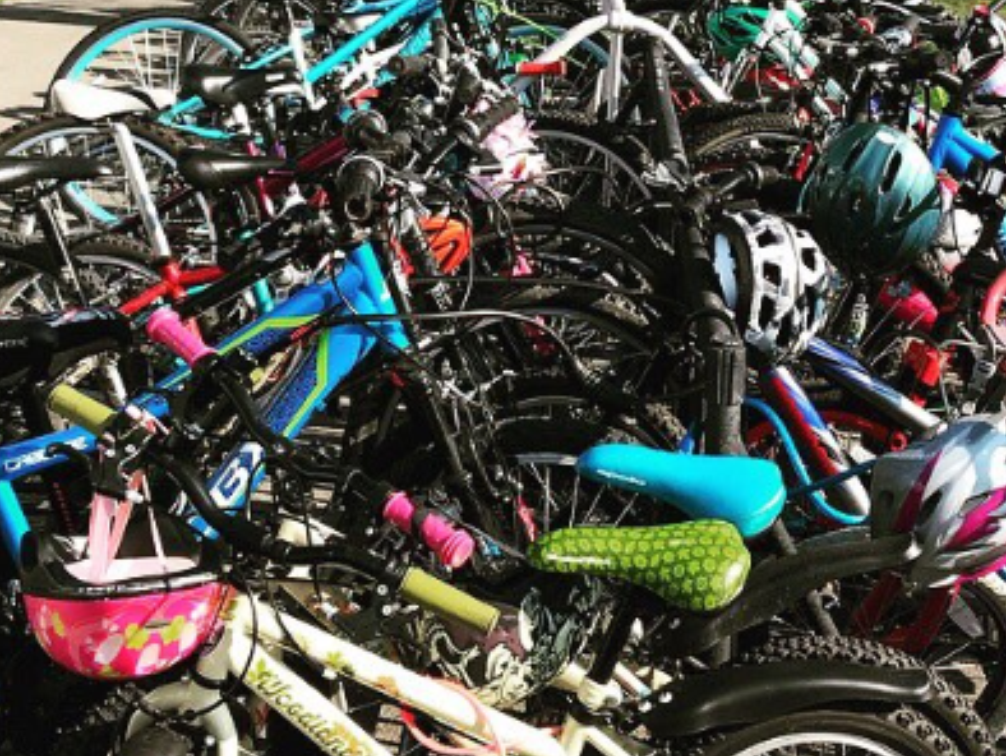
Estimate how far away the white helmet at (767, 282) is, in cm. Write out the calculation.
Edge pixels: (775, 214), (775, 354)
Actual span ≈ 28.5 cm
Span in pixels = 354 - 214 = 140 px
Focal length ≈ 2040 px
Distance from the camera = focal length * actual span / span in pixels = 2040 * 28.5 / 140 = 415.3 cm
